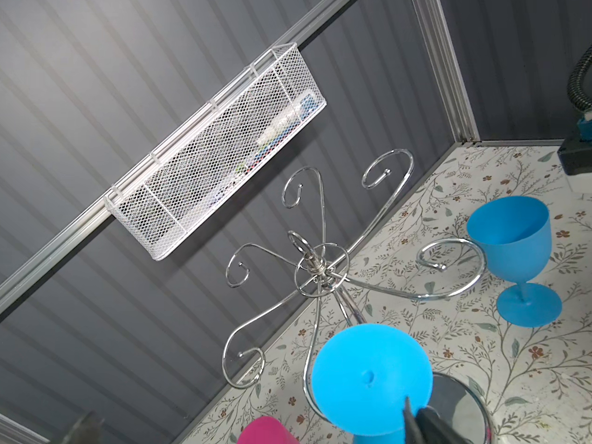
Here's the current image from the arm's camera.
How far is the rack located at <211, 155> from my fingertips? A rough figure will do.
About 44 cm.
